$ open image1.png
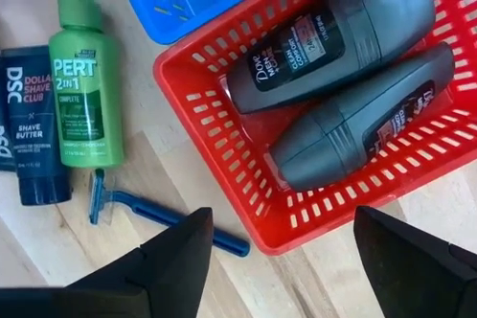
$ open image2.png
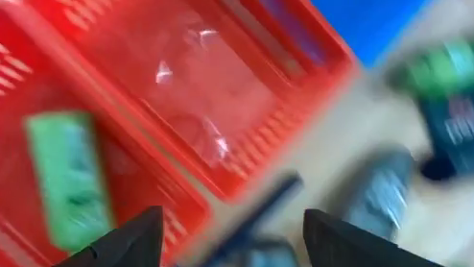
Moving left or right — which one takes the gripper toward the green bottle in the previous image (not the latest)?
left
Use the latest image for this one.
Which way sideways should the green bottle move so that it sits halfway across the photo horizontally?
left
